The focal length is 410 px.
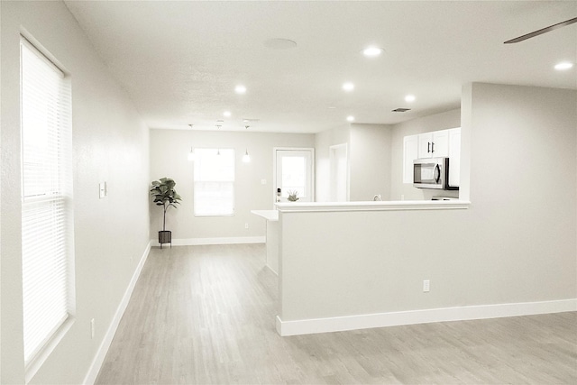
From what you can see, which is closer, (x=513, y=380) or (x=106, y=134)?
(x=513, y=380)

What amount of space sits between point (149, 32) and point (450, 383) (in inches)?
126

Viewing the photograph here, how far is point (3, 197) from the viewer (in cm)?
146

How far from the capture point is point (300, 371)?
3154mm

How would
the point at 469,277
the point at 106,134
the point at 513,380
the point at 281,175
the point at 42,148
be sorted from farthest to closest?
the point at 281,175, the point at 469,277, the point at 106,134, the point at 513,380, the point at 42,148

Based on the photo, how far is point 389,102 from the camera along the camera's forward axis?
536 cm

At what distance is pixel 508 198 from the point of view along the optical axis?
4.39 meters

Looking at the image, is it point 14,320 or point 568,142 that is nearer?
point 14,320

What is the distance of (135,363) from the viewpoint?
10.7 feet

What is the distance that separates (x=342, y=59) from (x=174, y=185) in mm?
5749

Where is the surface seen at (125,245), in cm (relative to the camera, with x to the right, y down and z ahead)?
(-186, 61, 473)

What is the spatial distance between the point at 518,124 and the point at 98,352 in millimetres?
4502

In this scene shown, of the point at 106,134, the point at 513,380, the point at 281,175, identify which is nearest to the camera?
the point at 513,380

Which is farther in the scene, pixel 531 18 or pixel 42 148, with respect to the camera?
pixel 531 18

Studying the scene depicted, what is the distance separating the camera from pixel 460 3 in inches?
90.6

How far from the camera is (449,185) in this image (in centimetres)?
533

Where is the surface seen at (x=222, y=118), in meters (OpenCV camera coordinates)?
(-1.10, -1.23, 6.86)

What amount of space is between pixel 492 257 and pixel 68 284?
396 centimetres

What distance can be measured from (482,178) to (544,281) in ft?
4.48

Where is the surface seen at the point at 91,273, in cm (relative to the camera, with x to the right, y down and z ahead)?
(-137, 57, 288)

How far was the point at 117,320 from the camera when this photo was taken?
4.05 metres

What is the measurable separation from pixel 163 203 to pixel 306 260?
5.14m

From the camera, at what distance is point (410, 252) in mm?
4172
